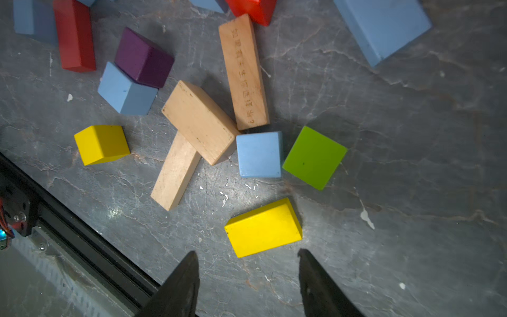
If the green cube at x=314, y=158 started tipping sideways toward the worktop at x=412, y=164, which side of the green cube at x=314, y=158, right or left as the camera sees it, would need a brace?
right
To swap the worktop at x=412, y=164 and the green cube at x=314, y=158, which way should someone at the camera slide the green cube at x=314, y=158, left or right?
right
